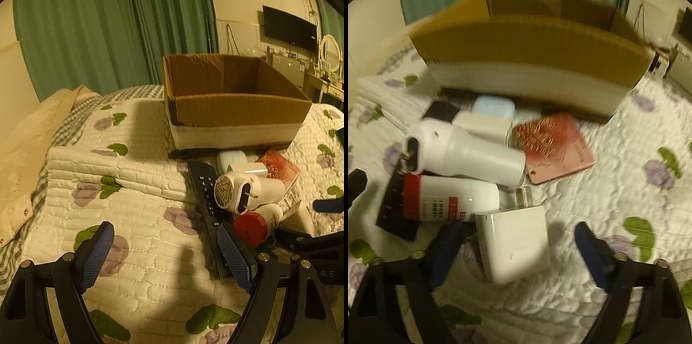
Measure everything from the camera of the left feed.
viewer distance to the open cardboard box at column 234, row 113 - 17.5 centimetres
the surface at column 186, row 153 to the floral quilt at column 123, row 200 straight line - 11.3 centimetres
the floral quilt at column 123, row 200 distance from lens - 18.1 centimetres
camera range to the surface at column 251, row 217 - 13.4 centimetres
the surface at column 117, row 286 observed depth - 10.9 centimetres
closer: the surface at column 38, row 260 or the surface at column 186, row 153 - the surface at column 38, row 260
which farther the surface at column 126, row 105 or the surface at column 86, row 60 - the surface at column 86, row 60
